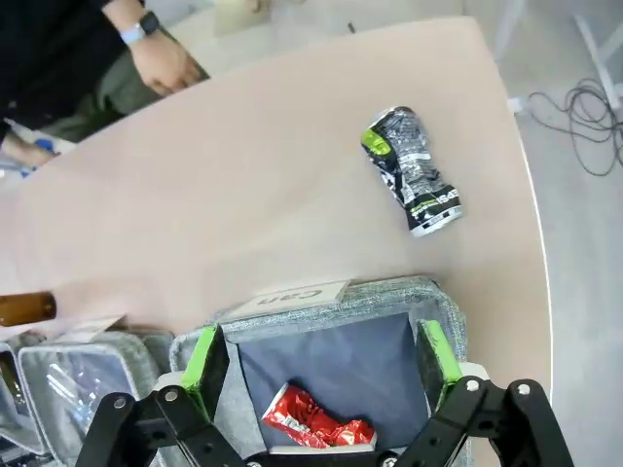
Which of the basket at (389, 293) and the red can at (316, 423) is at the greater distance from the camera? Answer in a sentence. Answer: That would be the red can.
would the dark can at (411, 170) be more than 3.9 centimeters across
Return a boolean. Answer: True
